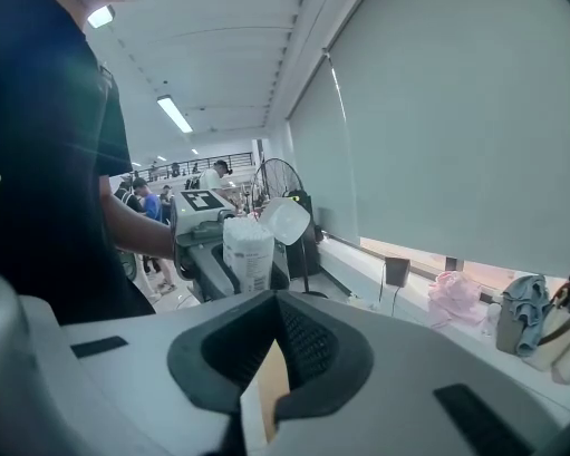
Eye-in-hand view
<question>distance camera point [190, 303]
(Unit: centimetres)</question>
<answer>186.3</answer>
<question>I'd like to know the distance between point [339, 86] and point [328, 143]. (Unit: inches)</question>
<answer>26.9</answer>
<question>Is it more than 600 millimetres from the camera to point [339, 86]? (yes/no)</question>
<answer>Yes</answer>
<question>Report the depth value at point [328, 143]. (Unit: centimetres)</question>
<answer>189.2</answer>
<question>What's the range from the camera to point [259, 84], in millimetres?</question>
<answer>2209</answer>
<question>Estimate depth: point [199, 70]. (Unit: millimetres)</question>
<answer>1544</answer>
